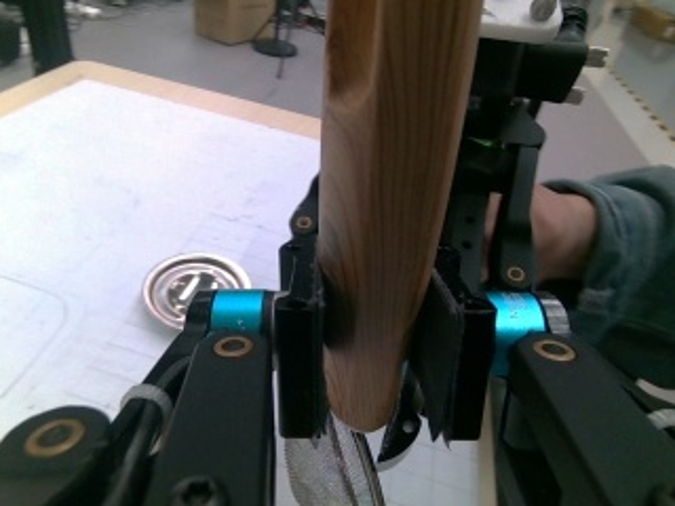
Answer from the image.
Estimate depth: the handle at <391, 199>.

0.073 m.

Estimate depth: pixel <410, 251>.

0.078 m.

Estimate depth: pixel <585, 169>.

2.294 m.

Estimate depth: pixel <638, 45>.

4.572 m.

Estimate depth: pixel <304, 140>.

0.560 m.

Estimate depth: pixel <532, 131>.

0.165 m.

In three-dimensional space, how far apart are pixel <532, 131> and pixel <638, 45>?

5.637 m.

